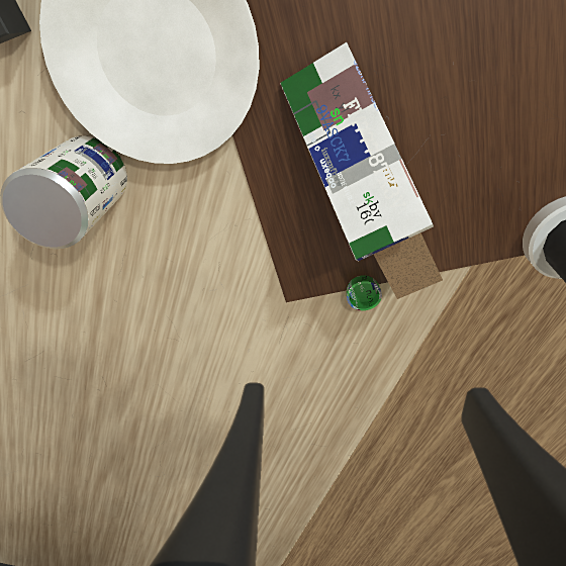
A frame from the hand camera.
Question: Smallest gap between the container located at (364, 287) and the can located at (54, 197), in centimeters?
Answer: 26.5

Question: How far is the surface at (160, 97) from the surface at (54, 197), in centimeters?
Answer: 13.8

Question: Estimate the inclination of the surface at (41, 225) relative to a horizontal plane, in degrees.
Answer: 0

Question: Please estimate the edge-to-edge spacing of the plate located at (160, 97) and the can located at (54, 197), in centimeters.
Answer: 0.8

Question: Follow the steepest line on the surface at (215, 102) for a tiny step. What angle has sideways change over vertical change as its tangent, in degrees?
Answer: 65

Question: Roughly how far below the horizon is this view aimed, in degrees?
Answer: 58

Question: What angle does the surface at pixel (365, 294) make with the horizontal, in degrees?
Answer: 1

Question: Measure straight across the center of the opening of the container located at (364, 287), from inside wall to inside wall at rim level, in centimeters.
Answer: 3.4

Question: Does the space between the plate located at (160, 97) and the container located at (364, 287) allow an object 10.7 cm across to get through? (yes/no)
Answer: Yes

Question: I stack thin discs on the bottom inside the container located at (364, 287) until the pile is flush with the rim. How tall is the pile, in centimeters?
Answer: 1.3

